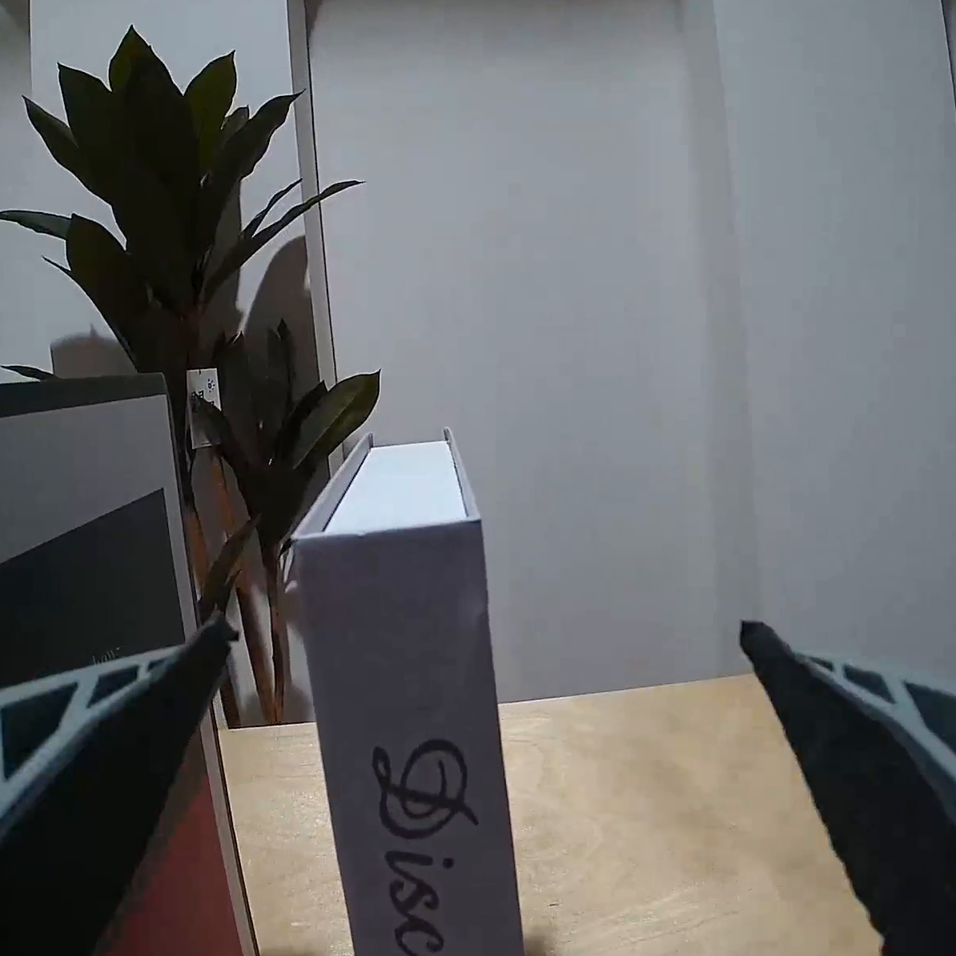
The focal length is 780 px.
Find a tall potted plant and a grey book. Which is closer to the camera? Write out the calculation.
Tall potted plant: at (169, 155), depth: about 108.8 cm
Grey book: at (389, 552), depth: about 12.3 cm
Comparison: 12.3 < 108.8
Closer: grey book
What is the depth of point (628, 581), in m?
1.682
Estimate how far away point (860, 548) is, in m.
1.520
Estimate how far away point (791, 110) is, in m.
1.437
